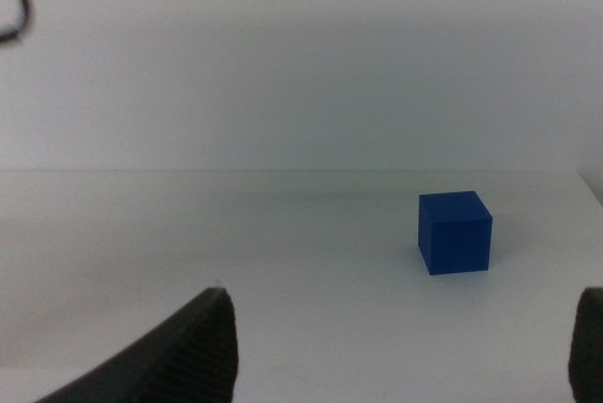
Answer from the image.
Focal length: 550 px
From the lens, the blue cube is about 439 millimeters away.
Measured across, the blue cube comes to 60 millimeters.
